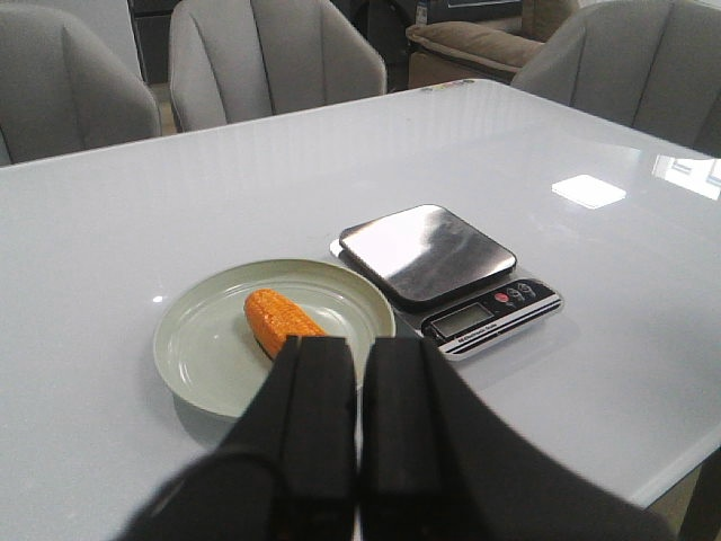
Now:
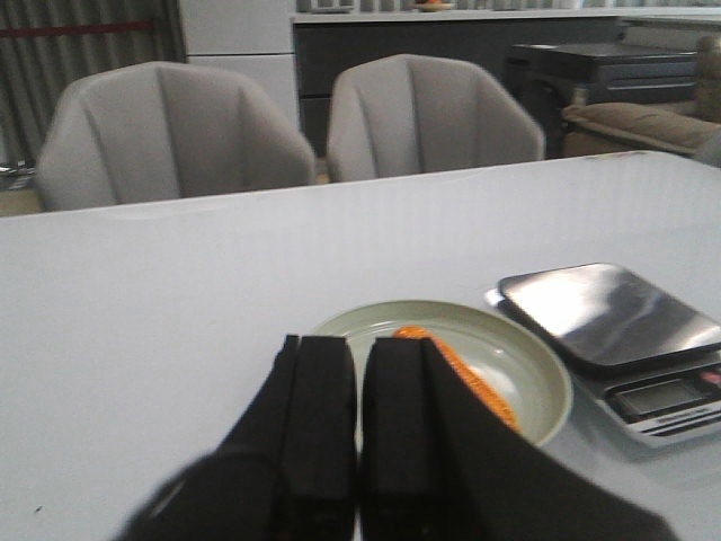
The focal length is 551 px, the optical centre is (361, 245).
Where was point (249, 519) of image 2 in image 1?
on the gripper
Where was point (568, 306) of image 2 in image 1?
[396, 249]
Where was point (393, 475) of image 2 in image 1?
on the gripper
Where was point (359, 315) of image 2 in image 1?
[215, 279]
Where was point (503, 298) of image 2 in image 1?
[342, 248]
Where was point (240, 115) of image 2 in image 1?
[66, 59]
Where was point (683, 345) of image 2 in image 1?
[483, 273]
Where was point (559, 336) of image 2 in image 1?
[387, 279]
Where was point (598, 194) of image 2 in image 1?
[431, 129]
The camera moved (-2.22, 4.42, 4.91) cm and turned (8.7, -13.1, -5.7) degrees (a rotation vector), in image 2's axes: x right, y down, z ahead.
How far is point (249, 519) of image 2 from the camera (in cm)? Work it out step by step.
Match in image 1: it moves with the camera, so can't triangulate
Depth by eye: about 6.2 cm
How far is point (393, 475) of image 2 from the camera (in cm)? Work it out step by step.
Match in image 1: it moves with the camera, so can't triangulate
Depth by eye: about 7.7 cm
